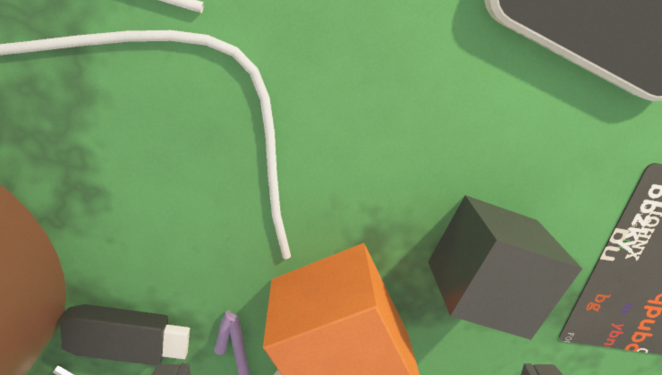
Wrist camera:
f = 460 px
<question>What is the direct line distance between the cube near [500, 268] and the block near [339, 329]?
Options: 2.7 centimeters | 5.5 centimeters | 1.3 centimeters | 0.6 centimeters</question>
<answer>5.5 centimeters</answer>
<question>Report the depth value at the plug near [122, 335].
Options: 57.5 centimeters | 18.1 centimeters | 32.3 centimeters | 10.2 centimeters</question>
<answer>18.1 centimeters</answer>
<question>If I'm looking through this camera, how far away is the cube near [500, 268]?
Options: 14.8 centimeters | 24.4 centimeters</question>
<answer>14.8 centimeters</answer>
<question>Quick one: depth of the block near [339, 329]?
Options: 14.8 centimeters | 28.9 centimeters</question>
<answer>14.8 centimeters</answer>
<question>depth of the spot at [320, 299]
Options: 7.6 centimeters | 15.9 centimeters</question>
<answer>15.9 centimeters</answer>
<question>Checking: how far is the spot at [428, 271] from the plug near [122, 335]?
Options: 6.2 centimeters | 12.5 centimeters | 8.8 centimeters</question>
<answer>12.5 centimeters</answer>
